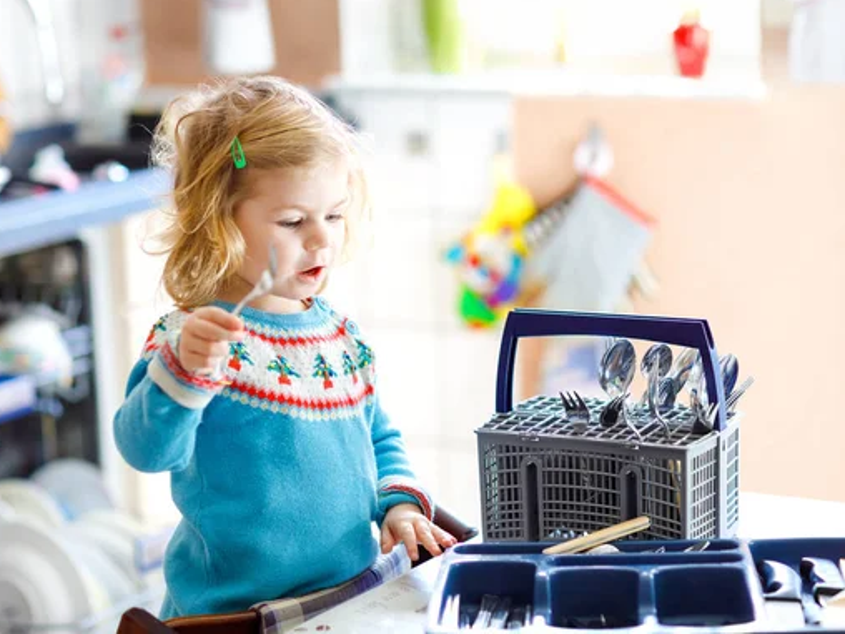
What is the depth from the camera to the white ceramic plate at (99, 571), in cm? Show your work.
Edges: (79, 540), (122, 600)
Physical size parallel to the image plane ≈ 13.0 cm
Apparent size = √((122 − 79)² + (600 − 540)²) = 74 px
Focal length ≈ 1480 px
Distance = focal length × physical size ÷ apparent size = 1480 × 13.0 ÷ 74 = 260.0 cm
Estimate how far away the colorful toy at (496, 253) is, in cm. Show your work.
Edges: (535, 205), (457, 311)
Physical size parallel to the image plane ≈ 28.8 cm
Apparent size = √((535 − 457)² + (311 − 205)²) = 132 px
Distance = focal length × physical size ÷ apparent size = 1480 × 28.8 ÷ 132 = 322.9 cm
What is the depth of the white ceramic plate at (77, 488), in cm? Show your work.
Edges: (30, 479), (113, 508)
Physical size parallel to the image plane ≈ 17.3 cm
Apparent size = √((113 − 30)² + (508 − 479)²) = 88 px
Distance = focal length × physical size ÷ apparent size = 1480 × 17.3 ÷ 88 = 291.0 cm
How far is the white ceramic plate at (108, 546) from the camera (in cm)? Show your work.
Edges: (71, 522), (141, 586)
Physical size parallel to the image plane ≈ 17.2 cm
Apparent size = √((141 − 71)² + (586 − 522)²) = 95 px
Distance = focal length × physical size ÷ apparent size = 1480 × 17.2 ÷ 95 = 268.0 cm
